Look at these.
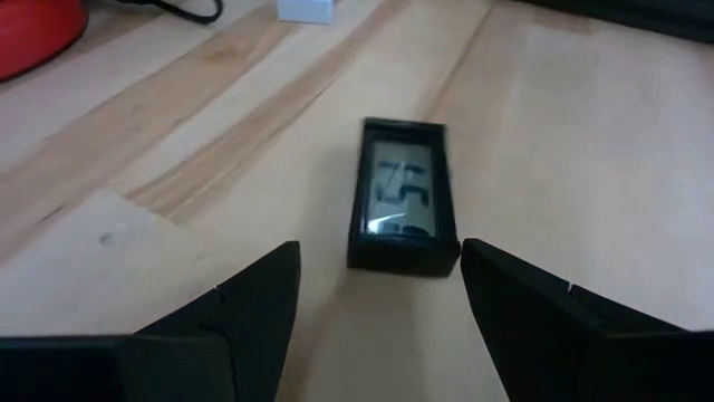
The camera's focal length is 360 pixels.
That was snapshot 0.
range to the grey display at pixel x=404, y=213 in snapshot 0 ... 0.12 meters
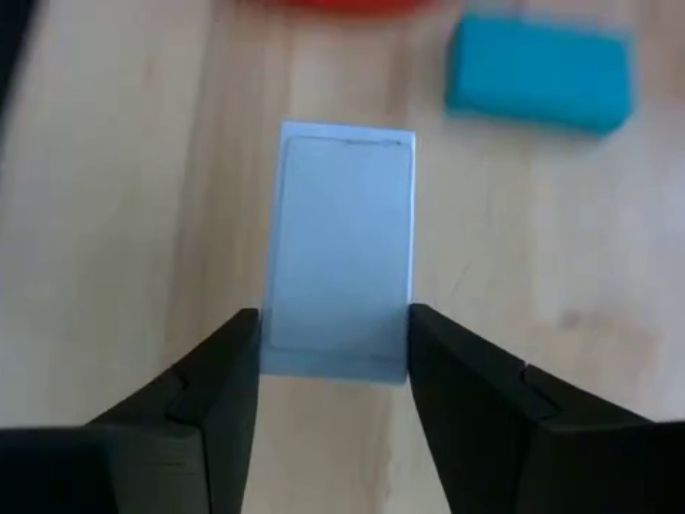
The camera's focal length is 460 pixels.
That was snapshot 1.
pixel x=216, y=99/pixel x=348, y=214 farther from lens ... pixel x=216, y=99
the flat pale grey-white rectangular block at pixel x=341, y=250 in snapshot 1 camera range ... 0.11 meters
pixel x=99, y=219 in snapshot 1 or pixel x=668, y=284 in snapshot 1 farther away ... pixel x=668, y=284 in snapshot 1
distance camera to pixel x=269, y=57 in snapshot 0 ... 0.21 meters
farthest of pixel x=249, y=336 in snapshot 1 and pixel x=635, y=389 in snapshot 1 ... pixel x=635, y=389 in snapshot 1
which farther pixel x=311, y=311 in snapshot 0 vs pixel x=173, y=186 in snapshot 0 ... pixel x=173, y=186 in snapshot 0
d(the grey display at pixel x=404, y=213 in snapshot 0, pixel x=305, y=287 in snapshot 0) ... 0.04 meters
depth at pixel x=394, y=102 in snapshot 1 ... 0.17 meters
